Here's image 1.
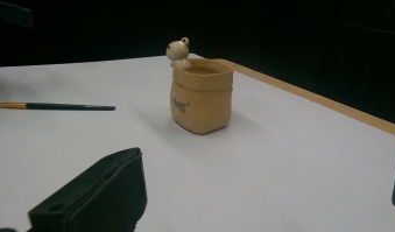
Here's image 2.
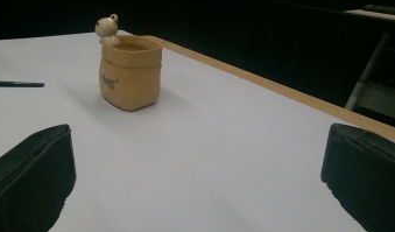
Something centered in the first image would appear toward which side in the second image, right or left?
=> Left.
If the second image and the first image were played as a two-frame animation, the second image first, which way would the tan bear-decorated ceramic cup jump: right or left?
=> Right.
